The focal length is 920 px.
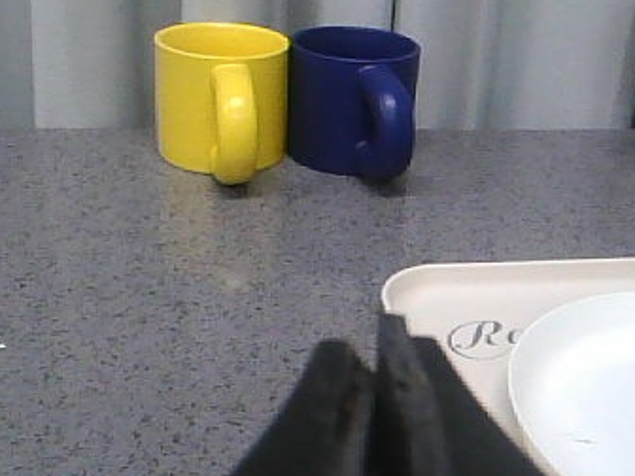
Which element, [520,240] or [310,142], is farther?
[310,142]

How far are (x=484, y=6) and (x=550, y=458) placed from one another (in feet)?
1.346

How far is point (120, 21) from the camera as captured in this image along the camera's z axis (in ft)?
2.166

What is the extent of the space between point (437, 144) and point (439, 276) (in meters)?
0.217

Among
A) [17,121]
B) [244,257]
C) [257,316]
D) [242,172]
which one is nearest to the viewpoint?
[257,316]

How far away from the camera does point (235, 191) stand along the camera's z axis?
1.946ft

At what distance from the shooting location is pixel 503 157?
2.185 ft

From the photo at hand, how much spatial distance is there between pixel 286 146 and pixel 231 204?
88 millimetres

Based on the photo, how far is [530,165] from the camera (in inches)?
25.70

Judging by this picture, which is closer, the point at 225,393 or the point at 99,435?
the point at 99,435

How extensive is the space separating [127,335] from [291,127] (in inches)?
9.38

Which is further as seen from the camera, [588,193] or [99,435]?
[588,193]

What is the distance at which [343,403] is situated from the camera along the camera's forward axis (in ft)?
0.330

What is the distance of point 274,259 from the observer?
1.684ft

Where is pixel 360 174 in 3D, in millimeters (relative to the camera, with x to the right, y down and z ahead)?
(29, -43, 624)

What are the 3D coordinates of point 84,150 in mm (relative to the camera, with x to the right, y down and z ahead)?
(-159, -61, 644)

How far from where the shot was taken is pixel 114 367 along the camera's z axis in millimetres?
419

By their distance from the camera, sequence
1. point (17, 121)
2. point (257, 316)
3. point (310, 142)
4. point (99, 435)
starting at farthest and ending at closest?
point (17, 121), point (310, 142), point (257, 316), point (99, 435)

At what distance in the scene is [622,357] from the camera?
0.435 metres

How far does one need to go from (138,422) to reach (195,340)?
61mm

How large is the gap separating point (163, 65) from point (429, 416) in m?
0.533

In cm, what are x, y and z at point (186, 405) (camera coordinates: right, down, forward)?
(-5.5, 7.0, 39.7)

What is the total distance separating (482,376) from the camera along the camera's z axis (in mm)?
420
